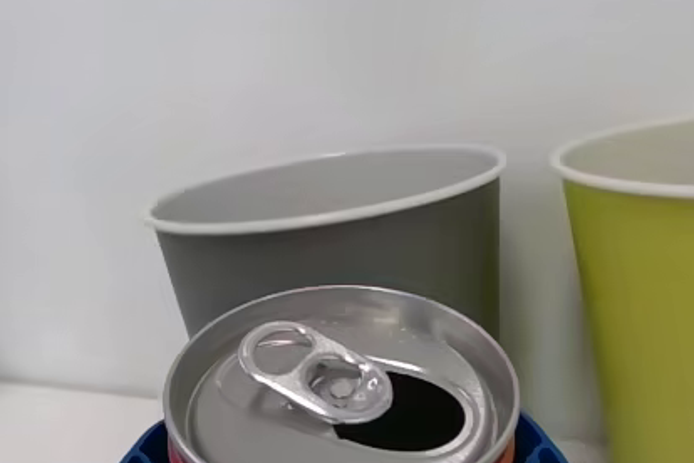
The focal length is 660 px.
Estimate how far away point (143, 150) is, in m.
0.552
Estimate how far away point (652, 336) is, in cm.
27.2
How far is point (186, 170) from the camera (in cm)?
54.3
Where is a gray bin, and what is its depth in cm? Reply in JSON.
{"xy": [438, 223], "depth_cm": 29.6}
